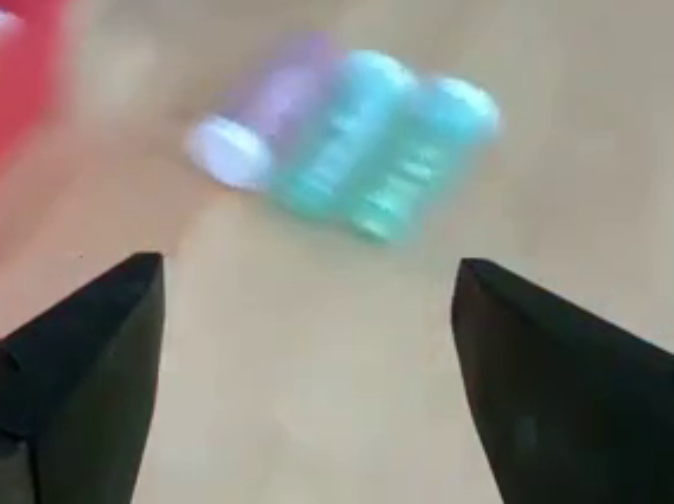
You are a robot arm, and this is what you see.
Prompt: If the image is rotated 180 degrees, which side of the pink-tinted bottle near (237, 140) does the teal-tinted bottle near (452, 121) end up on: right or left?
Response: Left.

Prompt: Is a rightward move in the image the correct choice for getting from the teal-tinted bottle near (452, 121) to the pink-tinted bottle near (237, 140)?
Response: No.

